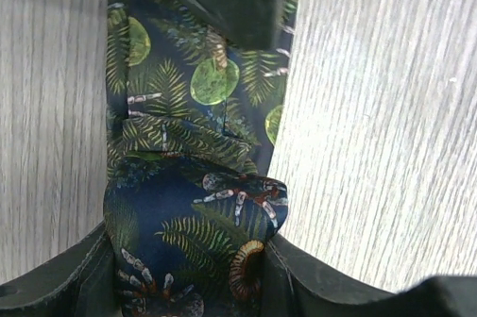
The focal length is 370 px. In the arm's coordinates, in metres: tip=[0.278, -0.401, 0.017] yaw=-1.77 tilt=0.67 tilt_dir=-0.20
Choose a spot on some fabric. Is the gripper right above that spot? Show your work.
Fabric: at (193, 208)
Going straight down, the gripper lands at: (187, 220)
Gap right in the image: about 0.003 m
Gap up in the image: about 0.018 m
Image right, in the arm's axes = (cos(yaw), sin(yaw)) = (cos(-1.77), sin(-1.77)) = (-0.198, -0.980)
Image up, in the arm's axes = (-sin(yaw), cos(yaw)) = (0.980, -0.198)
Move = gap right * image right + gap up * image up = 0.003 * (-0.198, -0.980) + 0.018 * (0.980, -0.198) = (0.017, -0.007) m
Goal = tip + move = (0.278, -0.401) + (0.017, -0.007) = (0.295, -0.408) m
Length of the move = sqrt(0.017^2 + (-0.007)^2) = 0.018 m
Lined up (within 0.02 m)? 0.018 < 0.02, so yes
